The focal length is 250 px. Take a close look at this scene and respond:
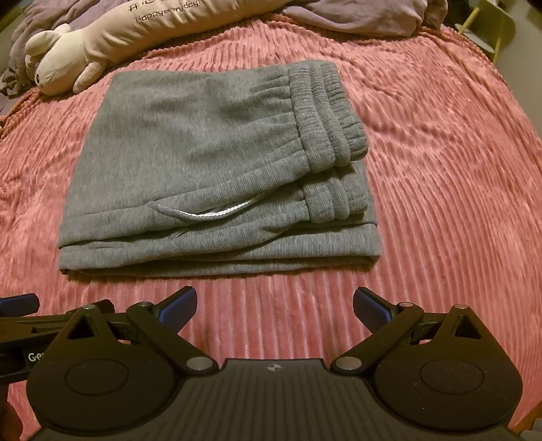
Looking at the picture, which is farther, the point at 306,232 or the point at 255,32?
the point at 255,32

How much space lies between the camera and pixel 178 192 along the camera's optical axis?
0.631ft

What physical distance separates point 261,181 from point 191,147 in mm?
99

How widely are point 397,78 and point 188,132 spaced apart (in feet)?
1.12

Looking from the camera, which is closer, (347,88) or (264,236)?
(264,236)

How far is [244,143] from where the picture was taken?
20.6 cm

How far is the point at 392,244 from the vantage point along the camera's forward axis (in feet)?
0.75

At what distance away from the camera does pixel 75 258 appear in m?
0.19

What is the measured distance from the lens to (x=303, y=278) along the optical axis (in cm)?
22.2

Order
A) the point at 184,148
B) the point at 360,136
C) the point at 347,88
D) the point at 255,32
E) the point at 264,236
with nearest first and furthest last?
the point at 360,136 → the point at 264,236 → the point at 184,148 → the point at 347,88 → the point at 255,32

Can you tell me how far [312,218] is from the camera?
196 mm

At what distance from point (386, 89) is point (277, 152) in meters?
0.26

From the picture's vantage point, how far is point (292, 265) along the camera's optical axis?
216mm

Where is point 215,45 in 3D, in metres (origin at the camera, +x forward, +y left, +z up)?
(0.381, 0.112, 0.354)

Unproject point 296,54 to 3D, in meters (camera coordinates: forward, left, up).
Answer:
(0.348, -0.037, 0.293)

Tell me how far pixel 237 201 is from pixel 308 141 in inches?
2.75

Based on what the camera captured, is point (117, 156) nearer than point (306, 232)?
No

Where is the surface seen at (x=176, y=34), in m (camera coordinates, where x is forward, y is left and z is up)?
(0.370, 0.198, 0.396)

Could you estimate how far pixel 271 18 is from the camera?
1.270 feet

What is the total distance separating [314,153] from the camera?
0.581 ft

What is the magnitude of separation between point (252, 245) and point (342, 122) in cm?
11.9

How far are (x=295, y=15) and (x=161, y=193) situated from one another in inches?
18.01

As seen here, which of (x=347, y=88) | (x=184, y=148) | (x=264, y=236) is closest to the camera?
(x=264, y=236)
